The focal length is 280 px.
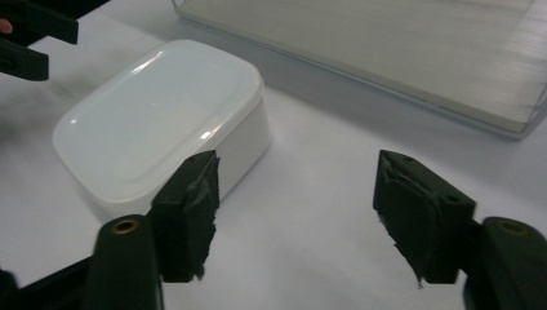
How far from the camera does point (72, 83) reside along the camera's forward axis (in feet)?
1.08

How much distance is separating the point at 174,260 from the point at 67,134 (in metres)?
0.16

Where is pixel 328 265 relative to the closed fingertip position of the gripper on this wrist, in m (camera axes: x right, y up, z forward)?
(0.025, -0.059, 0.059)

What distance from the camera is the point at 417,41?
0.829 ft

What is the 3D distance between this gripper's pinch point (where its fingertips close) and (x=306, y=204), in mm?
90

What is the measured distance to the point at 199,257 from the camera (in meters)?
0.08

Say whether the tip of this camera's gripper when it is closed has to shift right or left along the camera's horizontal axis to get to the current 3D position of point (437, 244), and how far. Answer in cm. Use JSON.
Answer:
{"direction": "right", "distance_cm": 3.3}

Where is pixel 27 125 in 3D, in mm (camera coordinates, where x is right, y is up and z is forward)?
(-264, 32, 300)

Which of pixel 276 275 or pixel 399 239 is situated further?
pixel 276 275

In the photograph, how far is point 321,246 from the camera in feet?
0.59

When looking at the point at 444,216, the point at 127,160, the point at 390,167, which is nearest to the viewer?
the point at 444,216

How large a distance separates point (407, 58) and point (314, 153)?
120 millimetres

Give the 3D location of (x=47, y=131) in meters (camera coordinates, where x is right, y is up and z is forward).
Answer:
(-0.236, 0.026, 0.290)

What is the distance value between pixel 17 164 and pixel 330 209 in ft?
0.98

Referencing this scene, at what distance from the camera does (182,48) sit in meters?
0.21

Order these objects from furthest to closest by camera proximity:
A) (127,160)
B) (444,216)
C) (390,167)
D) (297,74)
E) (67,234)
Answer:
(297,74)
(67,234)
(127,160)
(390,167)
(444,216)

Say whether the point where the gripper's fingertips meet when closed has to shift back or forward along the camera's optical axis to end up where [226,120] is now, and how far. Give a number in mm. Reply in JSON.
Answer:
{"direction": "forward", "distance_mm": 51}

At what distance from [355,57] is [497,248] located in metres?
0.22

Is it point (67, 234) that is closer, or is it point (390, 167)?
point (390, 167)

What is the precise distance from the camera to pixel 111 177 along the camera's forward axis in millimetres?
155

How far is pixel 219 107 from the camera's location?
0.17 metres

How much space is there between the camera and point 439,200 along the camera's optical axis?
7.0 cm

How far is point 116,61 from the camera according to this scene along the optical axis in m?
0.34

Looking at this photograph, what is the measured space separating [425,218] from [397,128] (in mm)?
158

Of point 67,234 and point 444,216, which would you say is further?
point 67,234

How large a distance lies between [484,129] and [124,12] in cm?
46.6

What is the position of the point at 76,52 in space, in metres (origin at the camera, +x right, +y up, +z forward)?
(-0.258, 0.137, 0.367)
